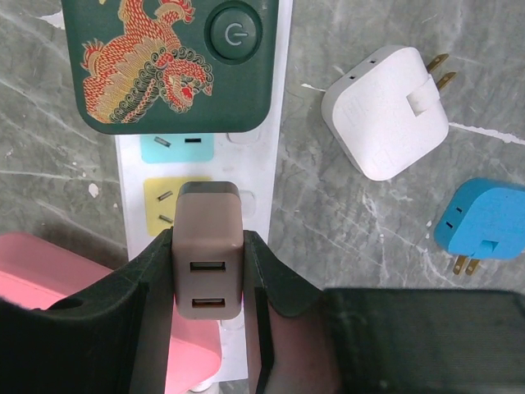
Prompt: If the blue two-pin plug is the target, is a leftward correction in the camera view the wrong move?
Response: yes

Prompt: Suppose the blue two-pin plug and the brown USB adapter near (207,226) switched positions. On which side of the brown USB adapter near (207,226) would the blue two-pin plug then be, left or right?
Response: left

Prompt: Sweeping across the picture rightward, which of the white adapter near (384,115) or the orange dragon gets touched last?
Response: the white adapter

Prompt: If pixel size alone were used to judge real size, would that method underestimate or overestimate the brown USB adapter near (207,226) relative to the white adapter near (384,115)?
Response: overestimate

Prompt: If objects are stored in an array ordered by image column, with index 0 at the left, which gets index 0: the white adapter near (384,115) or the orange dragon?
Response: the orange dragon

